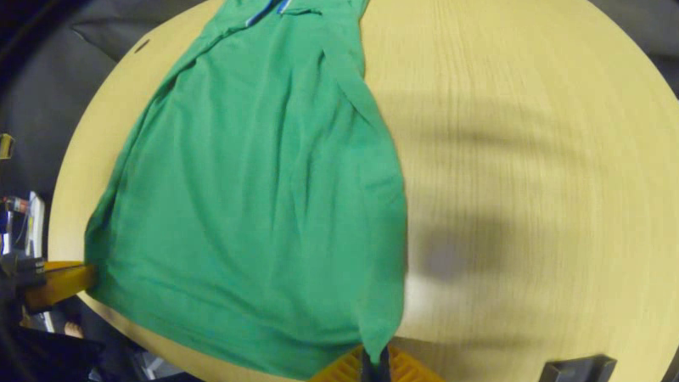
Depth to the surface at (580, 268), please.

10.9 cm

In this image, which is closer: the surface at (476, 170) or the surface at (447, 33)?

The surface at (476, 170)

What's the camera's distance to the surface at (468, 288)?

12.8 cm

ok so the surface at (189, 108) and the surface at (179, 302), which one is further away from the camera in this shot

The surface at (189, 108)

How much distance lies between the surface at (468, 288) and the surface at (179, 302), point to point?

20.7 cm

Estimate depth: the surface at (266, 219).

16.6 cm

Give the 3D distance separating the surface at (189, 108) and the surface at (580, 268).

34.3 cm

